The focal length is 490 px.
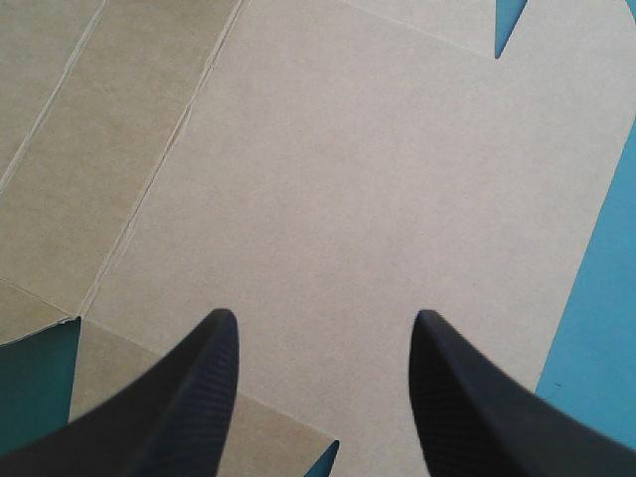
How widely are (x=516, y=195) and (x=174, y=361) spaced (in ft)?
0.956

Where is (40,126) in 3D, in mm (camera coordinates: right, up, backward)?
(-196, 63, -351)

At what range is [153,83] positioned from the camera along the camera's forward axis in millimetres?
355

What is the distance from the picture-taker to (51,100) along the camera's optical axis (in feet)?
1.161

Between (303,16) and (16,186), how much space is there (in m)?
0.235

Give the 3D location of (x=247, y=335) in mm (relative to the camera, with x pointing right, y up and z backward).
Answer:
(-45, -78, -321)

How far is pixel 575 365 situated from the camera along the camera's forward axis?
0.312 meters

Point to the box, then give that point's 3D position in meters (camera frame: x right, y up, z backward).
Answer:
(348,169), at (0.022, 0.032, -0.339)

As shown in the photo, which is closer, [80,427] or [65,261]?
[80,427]

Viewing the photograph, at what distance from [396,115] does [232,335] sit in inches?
10.36

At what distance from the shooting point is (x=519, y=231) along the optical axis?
1.076 feet

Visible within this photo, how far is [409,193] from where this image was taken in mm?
335

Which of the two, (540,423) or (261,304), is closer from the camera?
(540,423)

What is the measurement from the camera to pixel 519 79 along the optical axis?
34.6 centimetres

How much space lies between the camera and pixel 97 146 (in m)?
0.347

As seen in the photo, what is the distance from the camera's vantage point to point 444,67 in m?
0.350

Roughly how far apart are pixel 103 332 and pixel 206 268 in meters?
0.077
